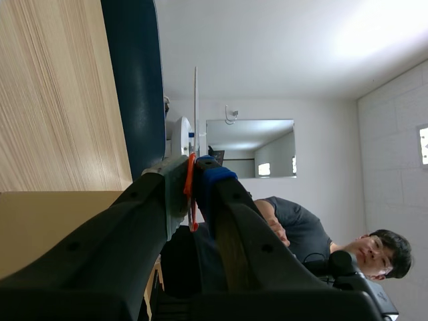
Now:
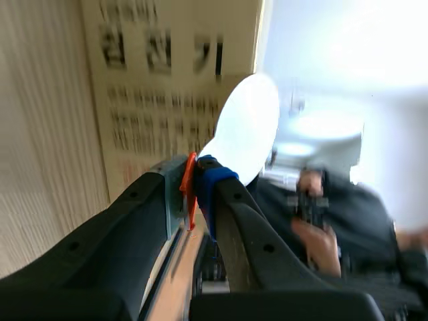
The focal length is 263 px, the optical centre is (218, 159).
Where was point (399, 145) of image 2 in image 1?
[327, 135]
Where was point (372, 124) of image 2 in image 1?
[301, 120]
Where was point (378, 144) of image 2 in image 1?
[310, 137]
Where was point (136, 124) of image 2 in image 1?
out of view
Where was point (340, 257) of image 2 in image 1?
hidden
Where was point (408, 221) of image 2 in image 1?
[345, 201]
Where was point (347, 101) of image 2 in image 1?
[276, 102]
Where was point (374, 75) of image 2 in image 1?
[294, 78]
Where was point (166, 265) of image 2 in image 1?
out of view
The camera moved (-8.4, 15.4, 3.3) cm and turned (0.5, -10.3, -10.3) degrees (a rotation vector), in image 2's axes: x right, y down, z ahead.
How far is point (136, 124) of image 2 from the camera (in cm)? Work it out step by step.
In image 1: out of view, so can't triangulate
Depth by eye ≈ 17.1 cm
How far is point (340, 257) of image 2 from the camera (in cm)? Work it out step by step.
In image 1: hidden, so can't triangulate
Depth by eye ≈ 92.0 cm
